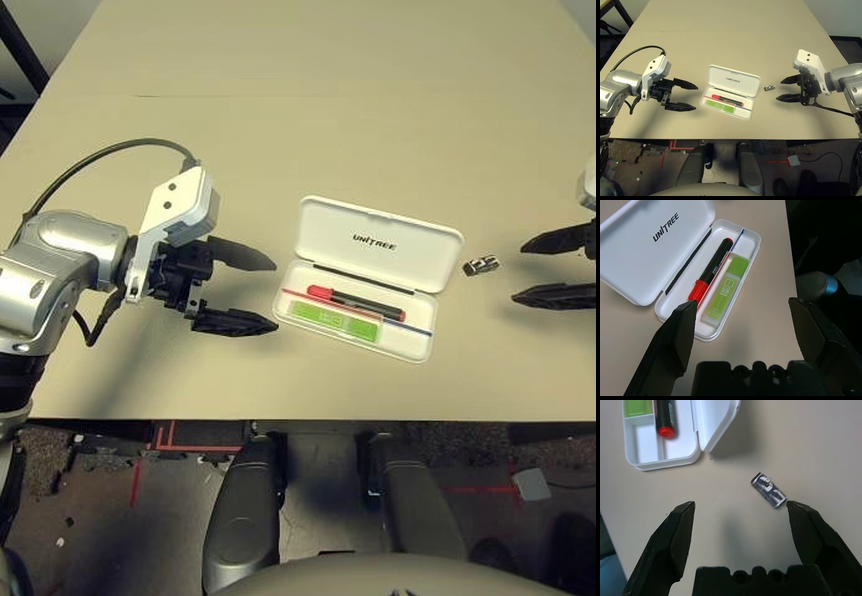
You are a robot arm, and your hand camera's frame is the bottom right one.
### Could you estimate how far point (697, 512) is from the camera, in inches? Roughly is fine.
I'd estimate 8 inches.

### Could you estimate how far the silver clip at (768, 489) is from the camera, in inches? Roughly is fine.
I'd estimate 7 inches.

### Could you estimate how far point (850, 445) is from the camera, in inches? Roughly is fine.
I'd estimate 8 inches.

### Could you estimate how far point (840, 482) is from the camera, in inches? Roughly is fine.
I'd estimate 7 inches.

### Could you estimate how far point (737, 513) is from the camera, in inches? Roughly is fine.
I'd estimate 7 inches.

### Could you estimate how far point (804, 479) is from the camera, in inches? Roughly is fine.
I'd estimate 7 inches.

